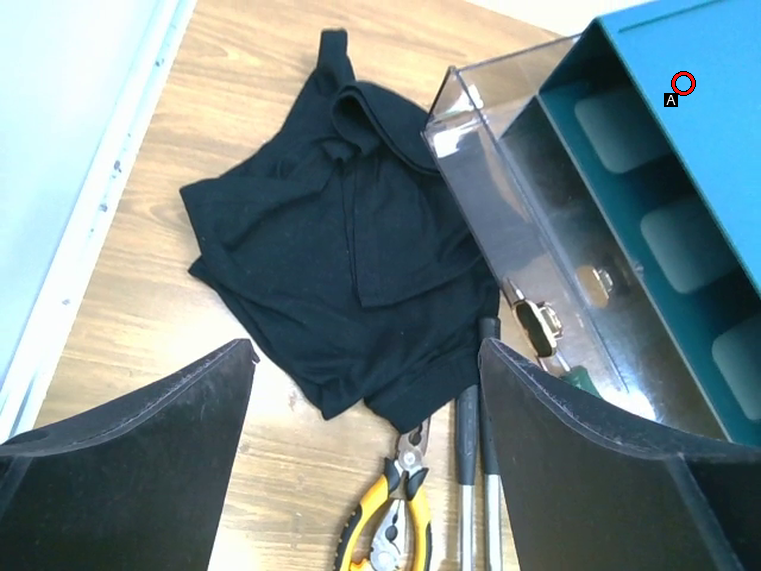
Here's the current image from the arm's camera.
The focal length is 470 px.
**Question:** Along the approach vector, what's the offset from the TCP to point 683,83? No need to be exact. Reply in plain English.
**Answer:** The gripper's remaining advance to be level with point 683,83 is 222 mm.

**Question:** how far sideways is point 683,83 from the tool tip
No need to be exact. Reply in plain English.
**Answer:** To be in line with point 683,83, the fingertips should slide 206 mm to the right.

